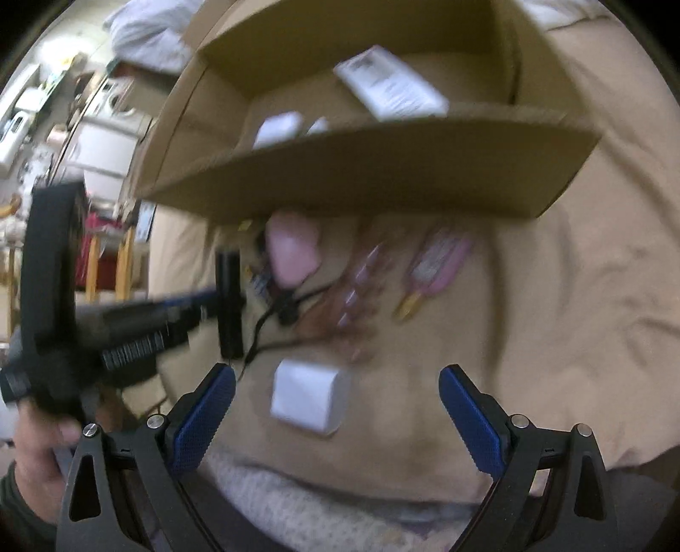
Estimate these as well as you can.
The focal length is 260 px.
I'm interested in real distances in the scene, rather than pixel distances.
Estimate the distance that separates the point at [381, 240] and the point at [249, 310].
About 122 mm.
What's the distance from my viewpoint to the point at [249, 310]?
About 211 mm.
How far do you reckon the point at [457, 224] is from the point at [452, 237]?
About 12 mm.
